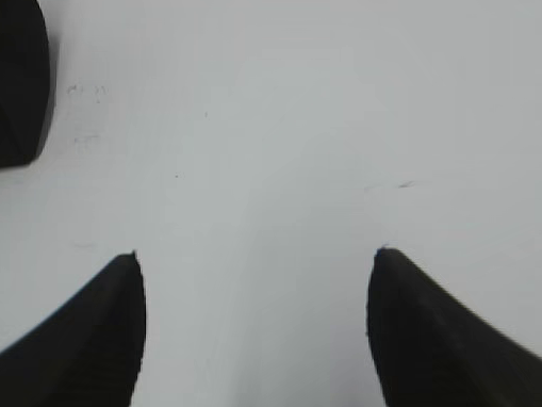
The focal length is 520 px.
[INFO] the point at <514, 246> camera distance: 35.6 centimeters
[INFO] nearer of the point at <382, 22> and the point at <48, 208>: The point at <48, 208>
[INFO] far object the point at <38, 320> vs the point at <486, 378>: The point at <38, 320>
[INFO] depth at the point at <7, 265>: 34.6 centimeters
[INFO] camera range to the point at <193, 351>: 31.7 centimeters
